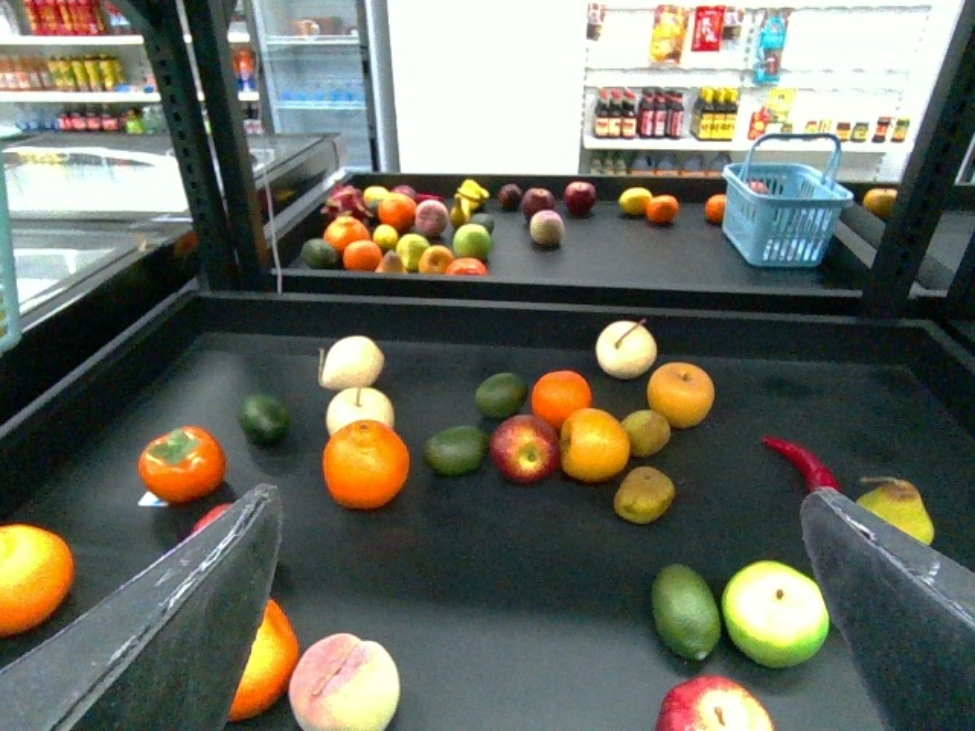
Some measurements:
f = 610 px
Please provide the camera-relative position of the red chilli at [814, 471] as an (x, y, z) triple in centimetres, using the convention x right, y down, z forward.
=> [38.0, 11.5, 70.1]
